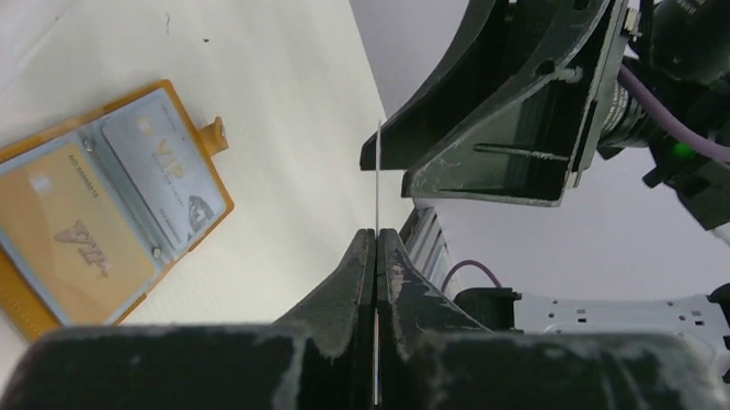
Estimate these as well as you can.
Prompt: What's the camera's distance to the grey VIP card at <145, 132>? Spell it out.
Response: twenty-nine centimetres

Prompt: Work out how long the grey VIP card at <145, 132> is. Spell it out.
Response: nine centimetres

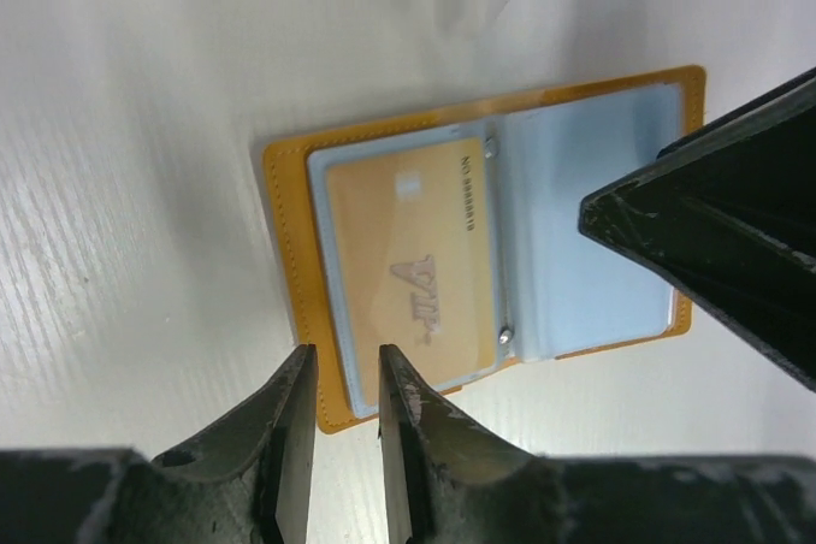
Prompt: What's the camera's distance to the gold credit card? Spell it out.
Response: seventeen centimetres

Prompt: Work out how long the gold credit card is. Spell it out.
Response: eight centimetres

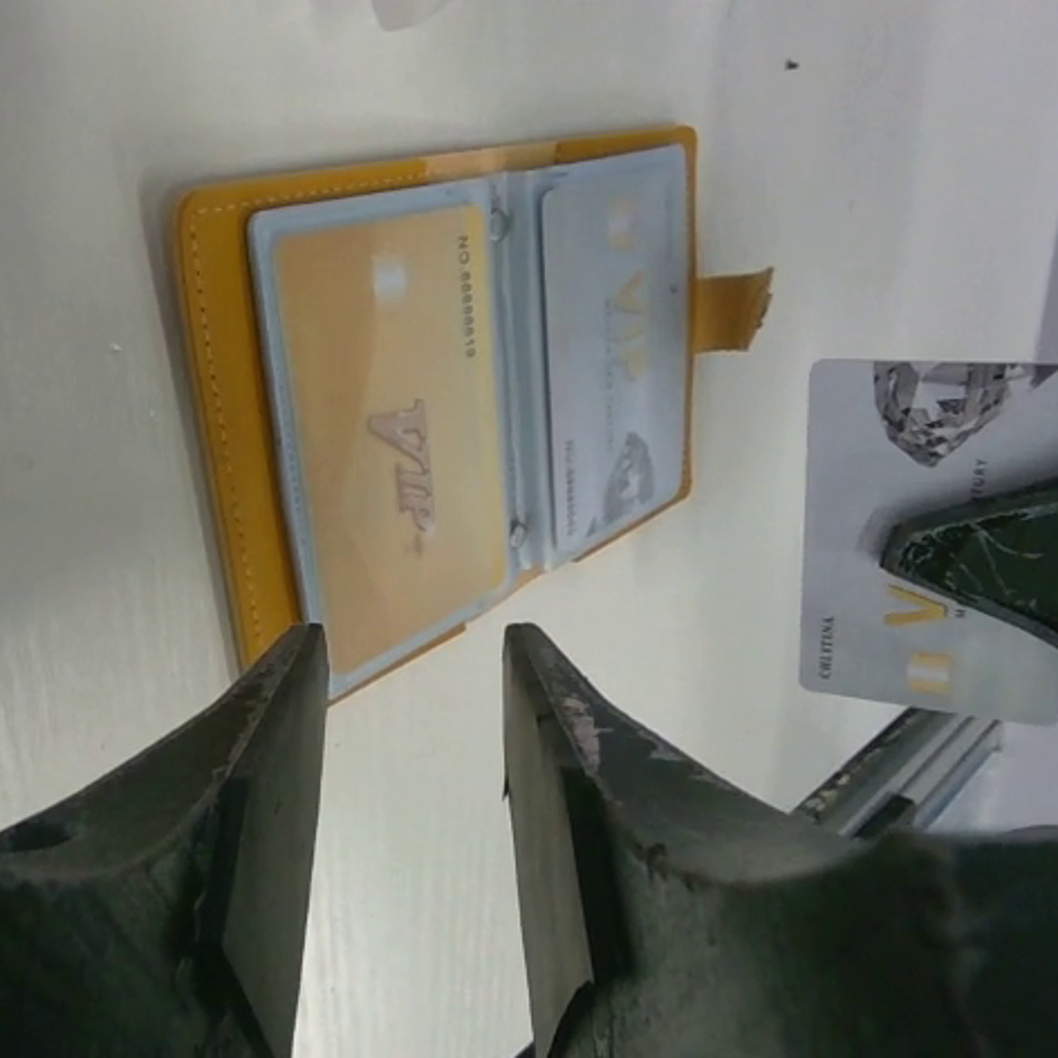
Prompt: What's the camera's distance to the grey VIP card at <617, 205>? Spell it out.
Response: twenty-three centimetres

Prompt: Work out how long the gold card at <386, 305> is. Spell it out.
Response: nine centimetres

